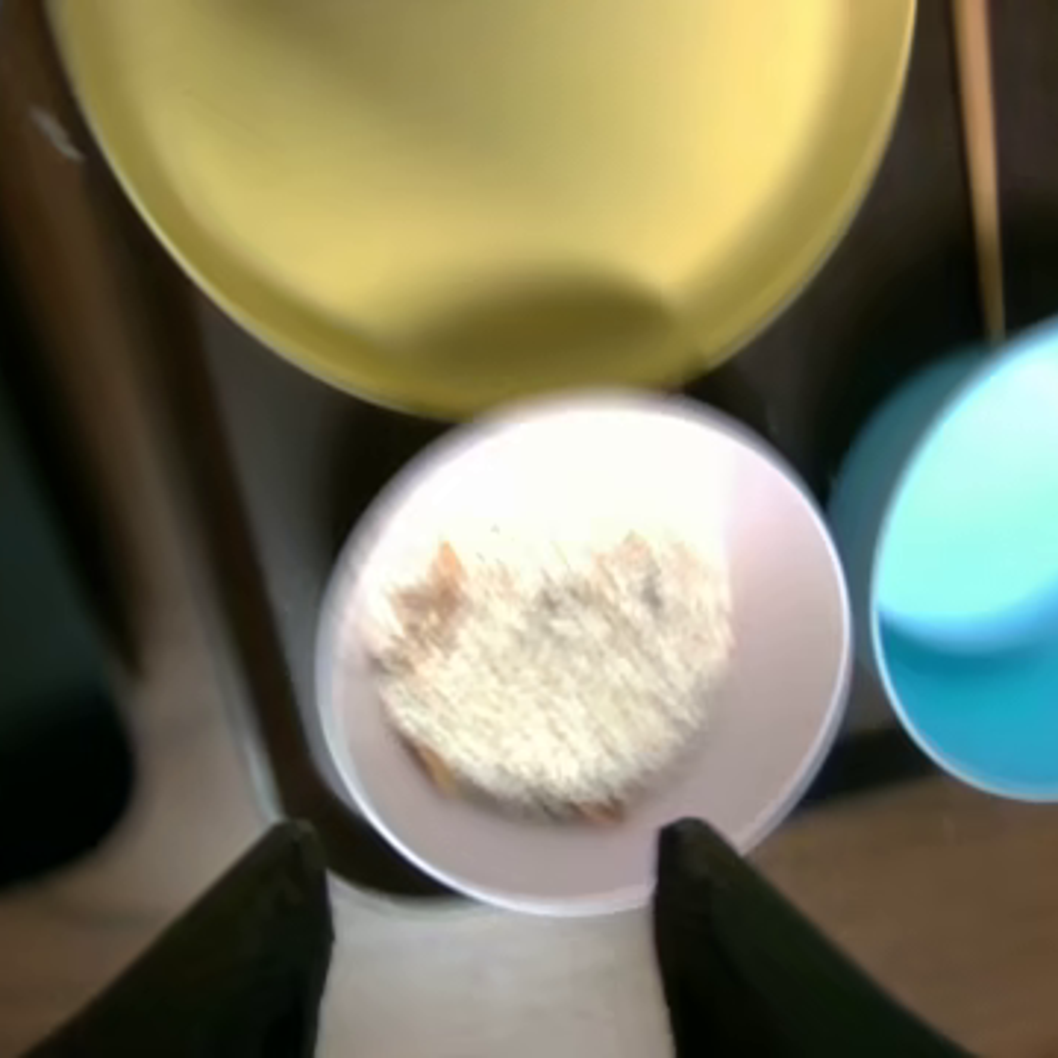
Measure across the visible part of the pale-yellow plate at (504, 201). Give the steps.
True size ≈ 16.1 cm
Edges: (139, 208), (856, 208)
Apparent size = 856 − 139 = 717 px
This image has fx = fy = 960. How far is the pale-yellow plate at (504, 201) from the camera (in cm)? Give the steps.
Distance = focal length × true size / apparent size = 960 × 16.1 / 717 = 21.6 cm
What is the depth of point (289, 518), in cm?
23.4
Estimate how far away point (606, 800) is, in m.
0.246
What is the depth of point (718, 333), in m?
0.231
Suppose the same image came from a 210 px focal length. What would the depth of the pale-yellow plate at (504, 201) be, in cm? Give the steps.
Distance = focal length × true size / apparent size = 210 × 16.1 / 717 = 4.7 cm
